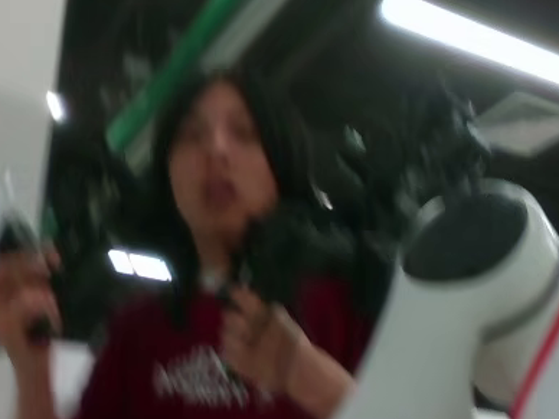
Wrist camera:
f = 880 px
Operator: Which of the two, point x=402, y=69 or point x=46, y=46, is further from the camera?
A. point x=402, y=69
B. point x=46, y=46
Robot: A.
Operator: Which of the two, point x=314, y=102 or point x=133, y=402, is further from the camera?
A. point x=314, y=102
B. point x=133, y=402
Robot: A.
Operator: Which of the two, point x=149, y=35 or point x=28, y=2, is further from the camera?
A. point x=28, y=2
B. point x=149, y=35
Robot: B.
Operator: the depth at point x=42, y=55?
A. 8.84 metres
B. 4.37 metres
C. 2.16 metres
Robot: C.
